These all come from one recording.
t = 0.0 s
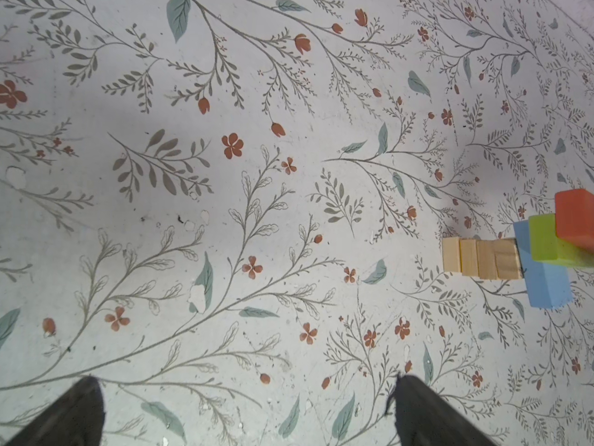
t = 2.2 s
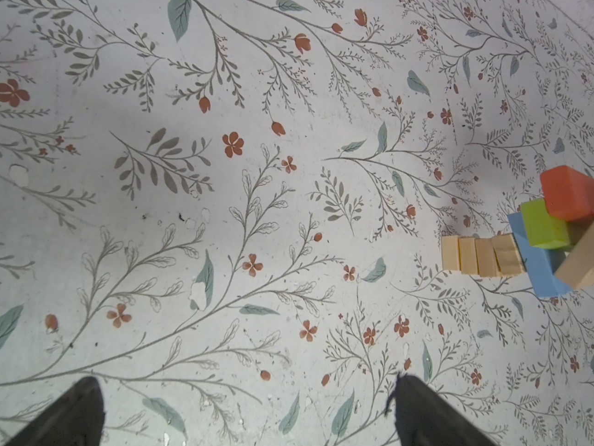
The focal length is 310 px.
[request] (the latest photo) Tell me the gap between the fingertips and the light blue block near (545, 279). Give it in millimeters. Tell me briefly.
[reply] Approximately 246 mm.
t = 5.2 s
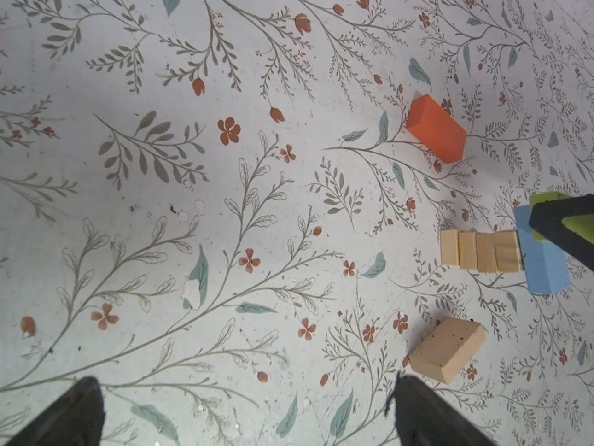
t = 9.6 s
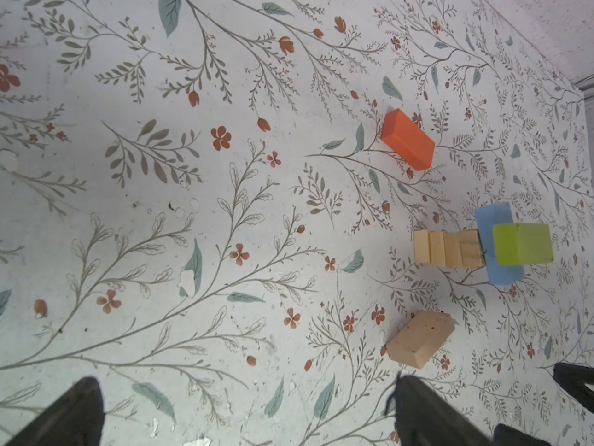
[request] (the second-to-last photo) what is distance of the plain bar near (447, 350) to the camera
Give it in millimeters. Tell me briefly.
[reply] 243 mm, roughly.
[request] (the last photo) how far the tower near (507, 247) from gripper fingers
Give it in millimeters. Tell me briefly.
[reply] Approximately 240 mm.
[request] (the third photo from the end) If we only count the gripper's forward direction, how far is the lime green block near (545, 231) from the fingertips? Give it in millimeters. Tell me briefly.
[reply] 121 mm ahead.
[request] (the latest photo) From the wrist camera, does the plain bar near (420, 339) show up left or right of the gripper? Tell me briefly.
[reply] Hmm, right.
